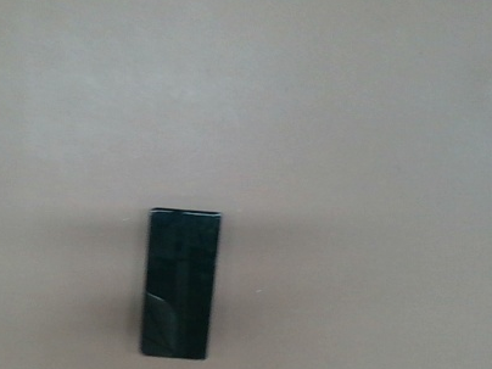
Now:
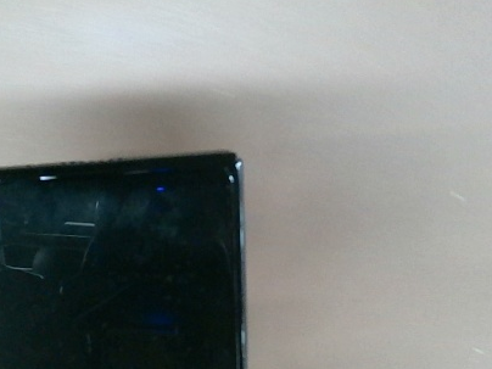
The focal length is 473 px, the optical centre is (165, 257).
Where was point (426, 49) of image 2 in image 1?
[216, 144]
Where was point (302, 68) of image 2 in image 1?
[164, 148]
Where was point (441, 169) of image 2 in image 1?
[227, 195]
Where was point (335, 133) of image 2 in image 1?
[179, 176]
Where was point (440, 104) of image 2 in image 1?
[224, 167]
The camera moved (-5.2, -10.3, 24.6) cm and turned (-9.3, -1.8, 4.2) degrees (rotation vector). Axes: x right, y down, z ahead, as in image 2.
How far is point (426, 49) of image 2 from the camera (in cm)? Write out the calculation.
In image 1: (216, 144)
Lens distortion: small
Corrected for the turn = (216, 144) rotated by (9.3, 1.8, -4.2) degrees = (223, 54)
Parallax in x = 223 - 426 = -203 px
Pixels from centre = 223 - 165 = 58 px
Depth = (focal length × move right - pixels from centre × move ahead) / parallax = (473 × (-5.2) - 58 × 24.6) / (-203) = (-2459.6 - 1426.8) / (-203) = -3886.4 / (-203) = 19.1 cm
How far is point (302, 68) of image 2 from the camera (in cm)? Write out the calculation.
In image 1: (164, 148)
Lens distortion: small
Corrected for the turn = (164, 148) rotated by (9.3, 1.8, -4.2) degrees = (168, 63)
Parallax in x = 168 - 302 = -134 px
Pixels from centre = 168 - 165 = 3 px
Depth = (focal length × move right - pixels from centre × move ahead) / parallax = (473 × (-5.2) - 3 × 24.6) / (-134) = (-2459.6 - 73.8) / (-134) = -2533.4 / (-134) = 18.9 cm
